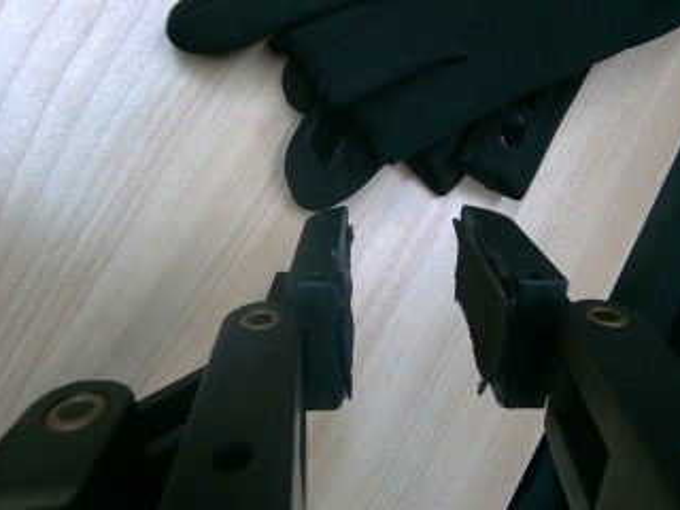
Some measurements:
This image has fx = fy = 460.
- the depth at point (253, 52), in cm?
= 16.2
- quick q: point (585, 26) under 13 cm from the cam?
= Nope.
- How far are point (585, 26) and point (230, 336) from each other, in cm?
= 18.8
